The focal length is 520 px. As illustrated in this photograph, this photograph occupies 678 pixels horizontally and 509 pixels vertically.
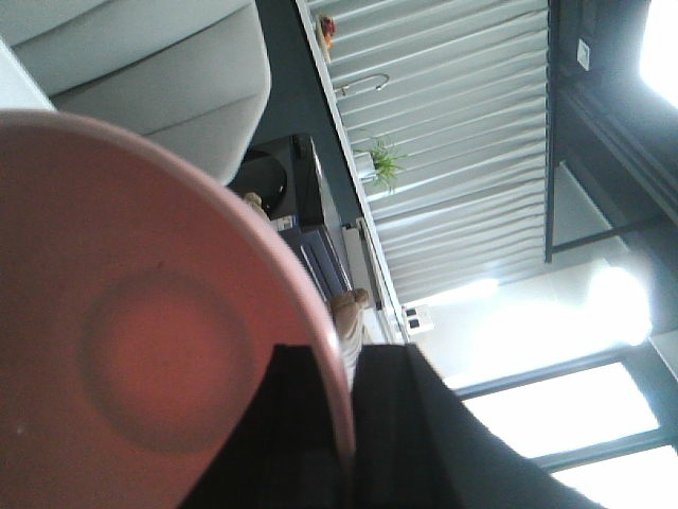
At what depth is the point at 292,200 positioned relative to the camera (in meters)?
2.019

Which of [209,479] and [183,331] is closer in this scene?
[209,479]

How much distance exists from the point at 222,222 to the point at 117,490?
0.080 m

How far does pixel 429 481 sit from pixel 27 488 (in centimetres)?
12.0

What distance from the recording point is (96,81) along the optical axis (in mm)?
965

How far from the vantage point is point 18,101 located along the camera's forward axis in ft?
1.546

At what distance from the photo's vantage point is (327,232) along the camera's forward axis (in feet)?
6.535

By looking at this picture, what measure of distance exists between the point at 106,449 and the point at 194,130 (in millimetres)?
943

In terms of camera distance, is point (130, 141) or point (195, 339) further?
point (195, 339)

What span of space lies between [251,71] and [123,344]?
966mm

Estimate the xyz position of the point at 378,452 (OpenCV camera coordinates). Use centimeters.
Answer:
(0.7, 3.2, 8.1)

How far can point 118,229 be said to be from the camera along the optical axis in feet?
0.455

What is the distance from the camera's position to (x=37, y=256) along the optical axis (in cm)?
14.1

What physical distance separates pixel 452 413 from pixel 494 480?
14 mm

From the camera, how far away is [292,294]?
10.1cm

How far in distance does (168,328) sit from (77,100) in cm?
96.6

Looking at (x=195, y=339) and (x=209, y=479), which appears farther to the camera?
(x=195, y=339)

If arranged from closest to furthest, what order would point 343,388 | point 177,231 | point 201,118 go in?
1. point 343,388
2. point 177,231
3. point 201,118

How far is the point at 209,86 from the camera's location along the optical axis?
101.6 centimetres

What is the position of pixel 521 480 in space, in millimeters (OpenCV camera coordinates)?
(24, 31, 68)

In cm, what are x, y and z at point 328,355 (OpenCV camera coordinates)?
(-0.1, 2.1, 9.7)

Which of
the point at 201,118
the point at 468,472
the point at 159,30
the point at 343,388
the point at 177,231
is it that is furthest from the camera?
the point at 201,118

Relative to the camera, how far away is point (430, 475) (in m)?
0.076
